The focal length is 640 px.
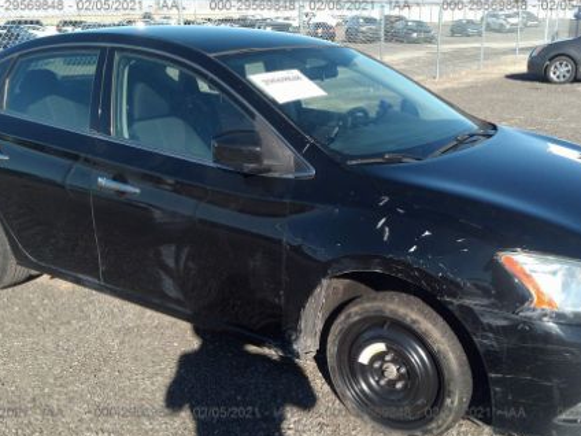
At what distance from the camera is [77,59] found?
12.1 ft

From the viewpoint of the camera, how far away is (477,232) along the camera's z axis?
2.46 meters

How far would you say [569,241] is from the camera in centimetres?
240

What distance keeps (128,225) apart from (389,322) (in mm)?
1451

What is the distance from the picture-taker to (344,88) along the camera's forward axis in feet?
11.6

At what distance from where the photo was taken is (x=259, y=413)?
297 centimetres

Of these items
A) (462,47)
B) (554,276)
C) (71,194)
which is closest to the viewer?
(554,276)

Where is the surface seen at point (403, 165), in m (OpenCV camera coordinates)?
(0.50, -0.23, 2.86)

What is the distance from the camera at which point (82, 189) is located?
11.3 ft

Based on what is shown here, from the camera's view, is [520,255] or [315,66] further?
[315,66]

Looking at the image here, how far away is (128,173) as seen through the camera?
3.26 metres

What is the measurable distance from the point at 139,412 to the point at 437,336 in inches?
57.6

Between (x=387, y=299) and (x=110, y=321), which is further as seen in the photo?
(x=110, y=321)

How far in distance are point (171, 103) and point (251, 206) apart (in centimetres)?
78

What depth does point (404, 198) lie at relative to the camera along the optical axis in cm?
262

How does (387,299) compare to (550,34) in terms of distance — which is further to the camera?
(550,34)

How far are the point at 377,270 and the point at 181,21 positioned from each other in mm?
10551

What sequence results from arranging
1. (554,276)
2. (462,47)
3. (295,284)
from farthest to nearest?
(462,47), (295,284), (554,276)

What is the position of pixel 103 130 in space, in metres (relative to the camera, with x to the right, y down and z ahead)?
(-0.97, -0.45, 3.43)

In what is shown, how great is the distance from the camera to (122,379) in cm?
331

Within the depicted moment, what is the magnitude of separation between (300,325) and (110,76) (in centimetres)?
170

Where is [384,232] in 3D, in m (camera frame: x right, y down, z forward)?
(0.38, 0.06, 2.57)

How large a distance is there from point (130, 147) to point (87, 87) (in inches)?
20.9
